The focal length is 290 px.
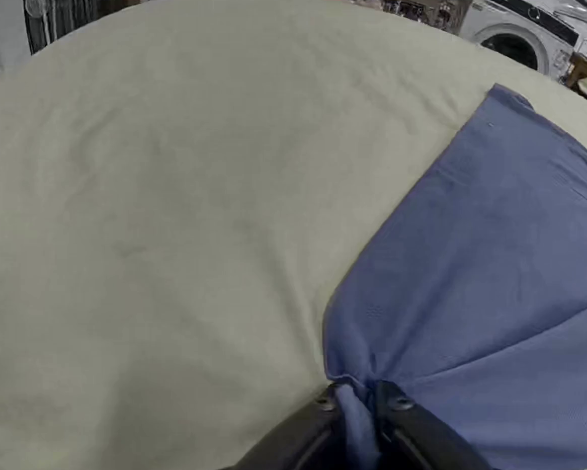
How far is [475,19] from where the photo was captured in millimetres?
929

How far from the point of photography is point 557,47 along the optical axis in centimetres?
79.1

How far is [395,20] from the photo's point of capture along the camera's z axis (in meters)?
0.614

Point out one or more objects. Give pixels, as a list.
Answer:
- blue short-sleeved shirt (529, 291)

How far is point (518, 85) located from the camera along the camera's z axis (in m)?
0.405

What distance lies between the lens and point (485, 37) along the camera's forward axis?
977mm

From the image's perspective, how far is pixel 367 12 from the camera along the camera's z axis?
2.094 feet

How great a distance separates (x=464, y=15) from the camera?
956 millimetres
